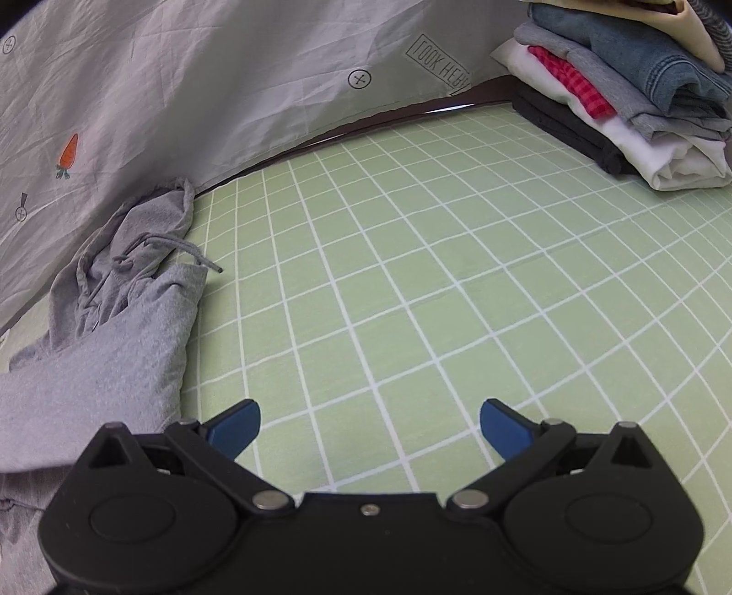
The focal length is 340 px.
If I'm looking through this camera, how far away is the green grid mat at (x=412, y=284)? (Unit: cm) Leave out the unit.
23.8
If I'm looking through this camera, how far away is the grey hoodie at (x=105, y=348)? (Unit: cm) Leave out the unit.
23.5
If I'm looking through this camera, how far away is the grey printed sheet at (x=183, y=92)? (Unit: cm) Leave out the unit.
31.6
If I'm looking through this camera, how far away is the spot at pixel (x=335, y=329)? (Unit: cm) Leave out the unit.
22.5
If I'm looking through this camera, how far away is the spot at pixel (x=185, y=90)? (Unit: cm) Leave out the unit.
31.5
If I'm looking through this camera, how far away is the spot at pixel (x=514, y=94)? (Unit: cm) Leave out the unit.
42.3
Is the spot at pixel (x=105, y=351) less than 36 centimeters out from the lens? (Y/N)
Y
Is the spot at pixel (x=293, y=446) farther from the camera than the spot at pixel (x=590, y=168), or is it the other way around?
spot at pixel (x=590, y=168)
